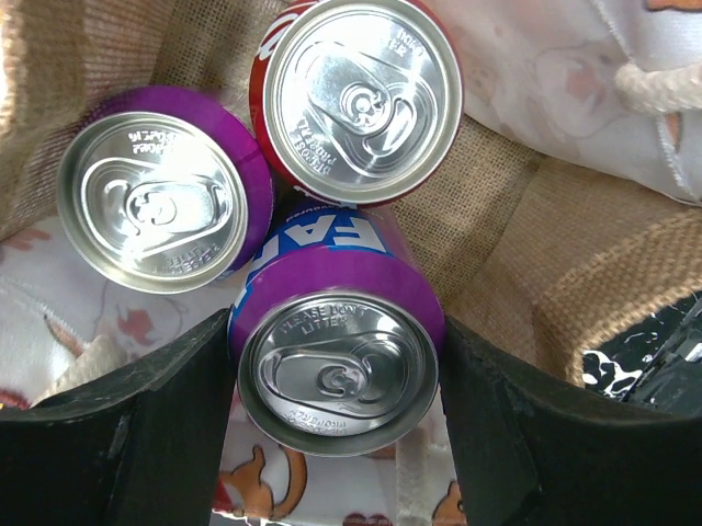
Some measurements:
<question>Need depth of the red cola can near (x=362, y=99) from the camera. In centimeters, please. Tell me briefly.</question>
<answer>Approximately 11.4 cm.</answer>
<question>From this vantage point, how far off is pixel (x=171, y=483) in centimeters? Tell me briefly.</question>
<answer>Approximately 8.4 cm.</answer>
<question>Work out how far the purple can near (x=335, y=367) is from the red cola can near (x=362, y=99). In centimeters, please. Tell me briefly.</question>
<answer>Best guess: 7.1 cm.</answer>
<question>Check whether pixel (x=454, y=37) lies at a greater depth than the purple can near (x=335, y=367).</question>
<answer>yes</answer>
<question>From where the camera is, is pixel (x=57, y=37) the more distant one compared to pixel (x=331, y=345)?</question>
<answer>no</answer>
